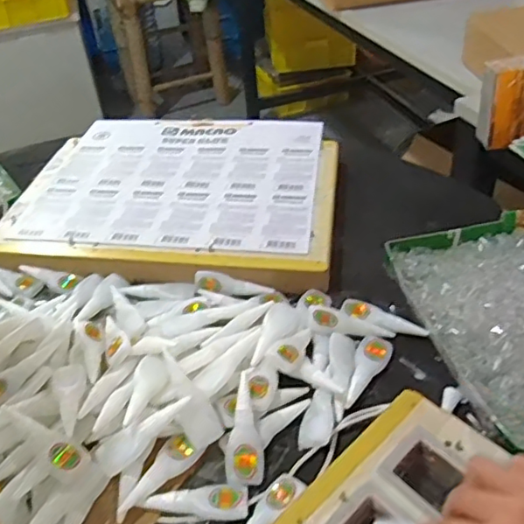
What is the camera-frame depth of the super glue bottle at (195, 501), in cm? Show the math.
Opposite edges: (142, 505), (248, 505)
True size across the view: about 8.3 cm
Apparent size = 248 - 142 = 106 px
Focal length: about 560 px
Distance from the camera = focal length * true size / apparent size = 560 * 8.3 / 106 = 43.8 cm
